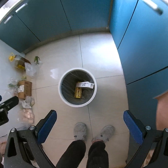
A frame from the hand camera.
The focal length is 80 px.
nearest pick (the cardboard box seen at <24, 89>, pixel <115, 34>) - Pixel <115, 34>
distance pixel <99, 78> to the cardboard box seen at <24, 89> - 81 cm
viewer distance to pixel <107, 101> - 67 cm
